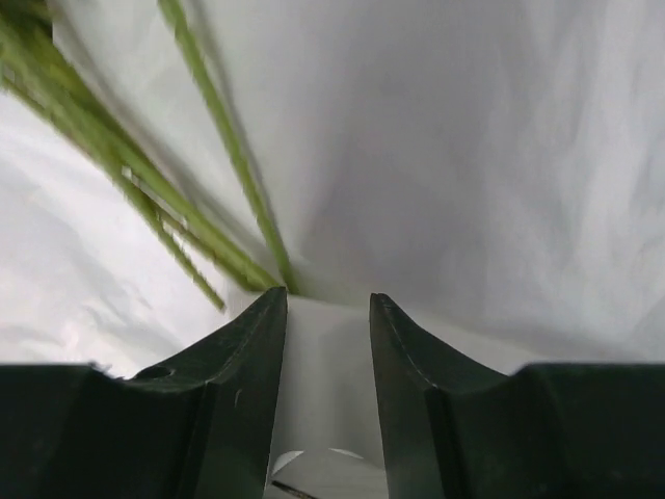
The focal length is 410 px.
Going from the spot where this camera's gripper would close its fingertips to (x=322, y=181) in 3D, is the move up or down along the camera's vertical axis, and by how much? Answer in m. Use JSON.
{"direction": "up", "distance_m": 0.040}

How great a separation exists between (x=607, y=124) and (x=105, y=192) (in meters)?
0.210

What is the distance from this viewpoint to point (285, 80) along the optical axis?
0.116 metres

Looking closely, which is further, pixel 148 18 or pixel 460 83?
pixel 148 18

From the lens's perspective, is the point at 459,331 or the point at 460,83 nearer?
the point at 460,83

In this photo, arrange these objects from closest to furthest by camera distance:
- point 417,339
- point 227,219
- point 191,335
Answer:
point 417,339
point 227,219
point 191,335

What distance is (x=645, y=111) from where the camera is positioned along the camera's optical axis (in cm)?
8.6

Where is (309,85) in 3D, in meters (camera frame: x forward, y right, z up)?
(0.115, -0.007, 0.046)

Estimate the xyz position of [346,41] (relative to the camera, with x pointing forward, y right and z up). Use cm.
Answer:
(10.3, 0.3, 5.3)

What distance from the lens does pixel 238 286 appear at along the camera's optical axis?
0.606 ft

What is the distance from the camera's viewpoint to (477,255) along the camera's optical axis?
12.9 cm

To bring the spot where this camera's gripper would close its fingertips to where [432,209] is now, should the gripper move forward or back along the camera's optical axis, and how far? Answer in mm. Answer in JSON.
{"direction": "back", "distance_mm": 24}

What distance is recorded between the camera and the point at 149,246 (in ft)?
0.724

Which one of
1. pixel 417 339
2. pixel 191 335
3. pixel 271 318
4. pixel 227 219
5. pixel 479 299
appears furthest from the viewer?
pixel 191 335

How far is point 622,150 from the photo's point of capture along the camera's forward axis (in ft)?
0.303

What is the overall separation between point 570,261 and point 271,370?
0.091m

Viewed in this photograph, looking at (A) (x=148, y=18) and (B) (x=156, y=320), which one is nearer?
(A) (x=148, y=18)

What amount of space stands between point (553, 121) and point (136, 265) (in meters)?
0.229

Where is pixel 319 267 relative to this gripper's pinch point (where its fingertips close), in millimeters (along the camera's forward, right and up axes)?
(17, -3, 10)

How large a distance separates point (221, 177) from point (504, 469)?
0.450ft

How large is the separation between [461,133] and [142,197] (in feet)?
0.407

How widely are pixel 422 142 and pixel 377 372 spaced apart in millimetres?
65

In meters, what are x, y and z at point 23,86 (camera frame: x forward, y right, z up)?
(0.143, -0.111, 0.058)

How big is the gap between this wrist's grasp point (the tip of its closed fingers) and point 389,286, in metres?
0.025

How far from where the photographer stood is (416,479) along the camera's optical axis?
7.4 cm

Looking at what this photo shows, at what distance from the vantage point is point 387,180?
0.411 feet

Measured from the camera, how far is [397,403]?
0.083m
